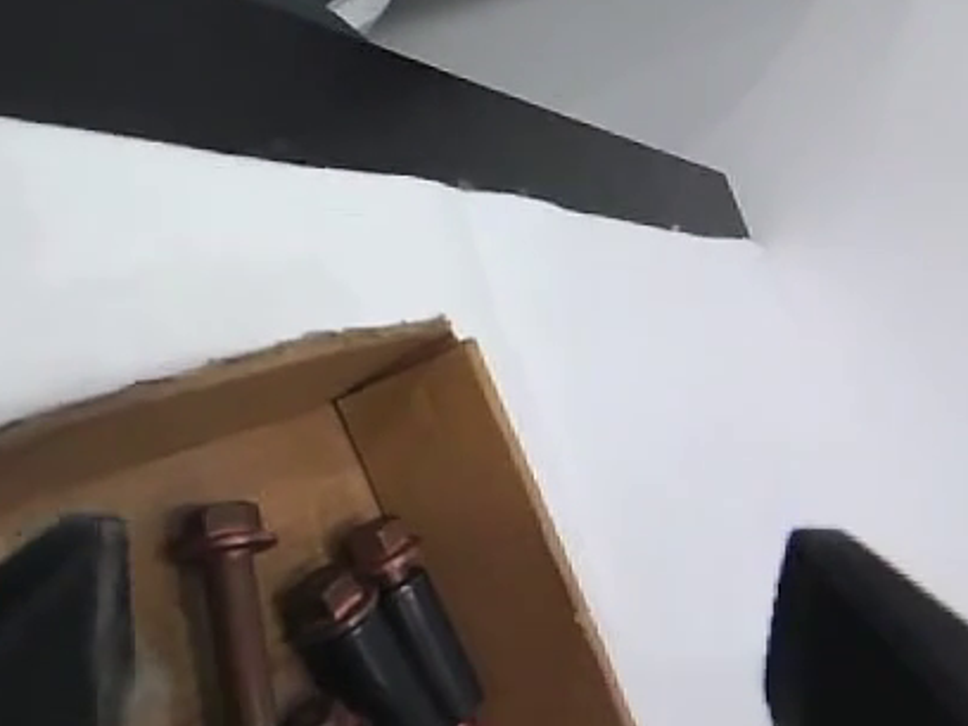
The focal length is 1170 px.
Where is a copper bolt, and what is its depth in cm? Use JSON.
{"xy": [219, 537], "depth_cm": 23.1}
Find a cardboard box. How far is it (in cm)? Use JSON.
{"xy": [347, 428], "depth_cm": 29.5}
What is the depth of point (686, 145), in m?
0.769
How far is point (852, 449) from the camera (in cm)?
71.0
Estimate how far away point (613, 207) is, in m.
0.547
